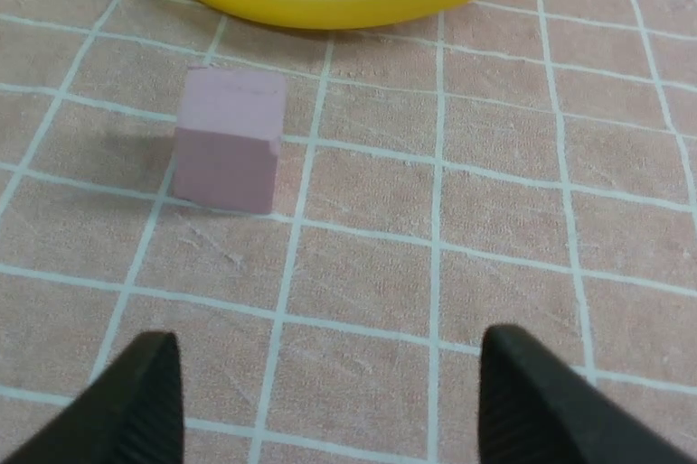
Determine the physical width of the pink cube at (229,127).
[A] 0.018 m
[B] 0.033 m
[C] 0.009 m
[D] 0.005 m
[B] 0.033 m
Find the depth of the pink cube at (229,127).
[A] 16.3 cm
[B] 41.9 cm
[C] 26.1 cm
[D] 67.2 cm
[C] 26.1 cm
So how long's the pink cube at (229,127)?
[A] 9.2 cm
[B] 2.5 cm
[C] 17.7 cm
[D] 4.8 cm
[D] 4.8 cm
